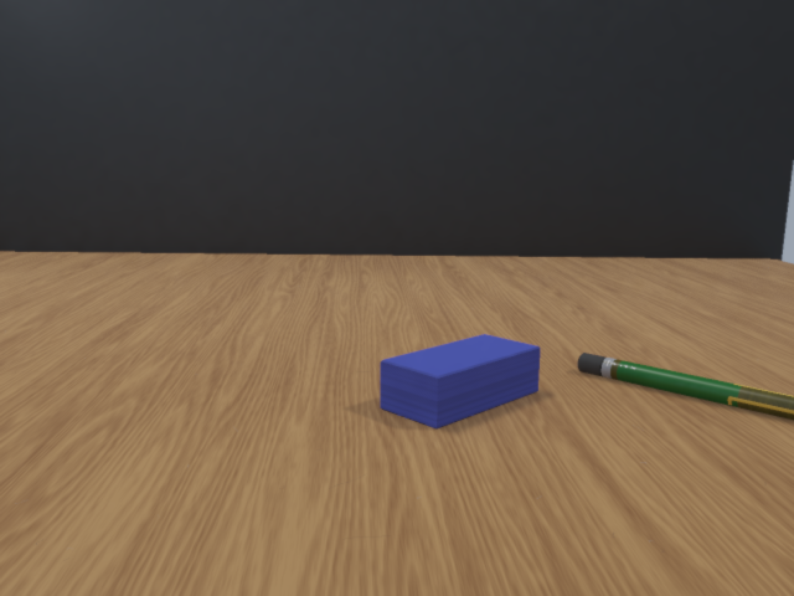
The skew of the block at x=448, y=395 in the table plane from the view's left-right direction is 45 deg.
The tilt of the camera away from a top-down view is 79 deg.
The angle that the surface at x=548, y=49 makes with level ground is 90 deg.
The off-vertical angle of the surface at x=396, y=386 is 0 deg.
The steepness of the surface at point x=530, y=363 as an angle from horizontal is 90 deg.
